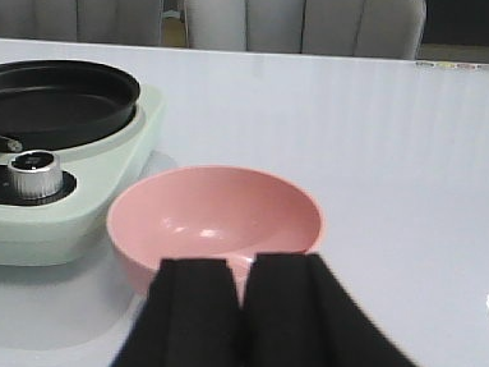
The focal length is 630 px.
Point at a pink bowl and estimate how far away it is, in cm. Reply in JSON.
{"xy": [211, 210], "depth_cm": 43.9}
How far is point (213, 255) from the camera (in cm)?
42.3
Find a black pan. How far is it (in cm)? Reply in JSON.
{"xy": [35, 104], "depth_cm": 55.4}
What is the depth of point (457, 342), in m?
0.38
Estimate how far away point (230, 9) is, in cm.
131.4
